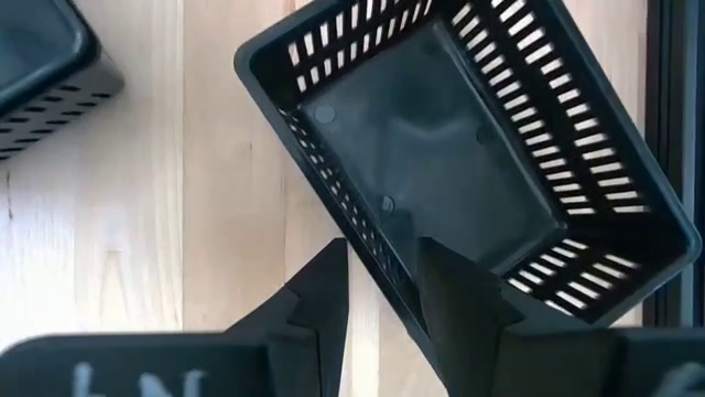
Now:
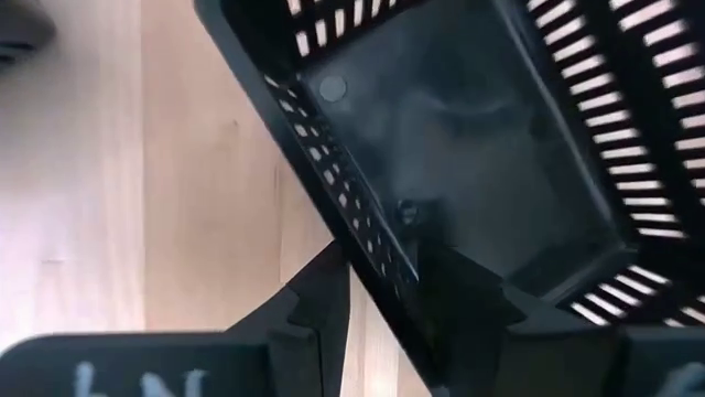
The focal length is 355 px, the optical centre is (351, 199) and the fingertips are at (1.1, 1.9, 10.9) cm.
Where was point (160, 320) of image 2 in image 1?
[194, 298]
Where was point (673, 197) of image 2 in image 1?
[582, 183]
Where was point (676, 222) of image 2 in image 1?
[588, 201]
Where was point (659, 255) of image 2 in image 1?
[582, 229]
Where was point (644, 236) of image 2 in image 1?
[571, 215]
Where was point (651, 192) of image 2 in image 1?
[568, 179]
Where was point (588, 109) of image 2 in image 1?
[518, 120]
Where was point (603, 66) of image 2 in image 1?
[520, 89]
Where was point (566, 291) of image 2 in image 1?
[515, 262]
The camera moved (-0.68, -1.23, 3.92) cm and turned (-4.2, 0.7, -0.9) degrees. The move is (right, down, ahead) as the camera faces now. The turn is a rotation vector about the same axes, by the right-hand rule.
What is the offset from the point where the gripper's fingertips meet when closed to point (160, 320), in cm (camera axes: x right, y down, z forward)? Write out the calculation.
Same point in image 1: (194, 298)
Lens distortion: small
Without the rotation = (194, 298) rotated by (4.2, -0.7, 0.9) degrees = (190, 268)
Shift in y = 268 - 320 = -52 px
Pixels from centre = 268 - 199 = 69 px
Depth = (focal length × move down - pixels from centre × move ahead) / shift = (355 × (-1.23) - 69 × 3.92) / (-52) = (-436.65 - 270.48) / (-52) = -707.13 / (-52) = 13.6 cm
Right of the camera = (x - centre x) × depth / focal length = (160 - 351) × 13.6 / 355 = -7.3 cm
Down from the camera = (y - centre y) × depth / focal length = (320 - 199) × 13.6 / 355 = 4.6 cm
From the fingertips = (right, down, depth) - fingertips = (-7.3, 4.6, 13.6) - (1.1, 1.9, 10.9) = (-8.4, 2.7, 2.7) cm
Would closing now pinch that exact spot? no
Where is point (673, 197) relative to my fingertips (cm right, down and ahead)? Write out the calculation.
Same point in image 1: (582, 183)
Lens distortion: small
Without the rotation = (582, 183) rotated by (4.2, -0.7, 0.9) degrees = (578, 161)
Shift in x = 578 - 673 = -95 px
Pixels from centre = 578 - 351 = 227 px
Depth = (focal length × move right - pixels from centre × move ahead) / shift = (355 × (-0.68) - 227 × 3.92) / (-95) = (-241.4 - 889.84) / (-95) = -1131.24 / (-95) = 11.9 cm
Right of the camera = (x - centre x) × depth / focal length = (673 - 351) × 11.9 / 355 = 10.8 cm
Down from the camera = (y - centre y) × depth / focal length = (197 - 199) × 11.9 / 355 = -0.1 cm
From the fingertips = (right, down, depth) - fingertips = (10.8, -0.1, 11.9) - (1.1, 1.9, 10.9) = (9.7, -2.0, 1.0) cm
Would closing now pinch that exact spot? no
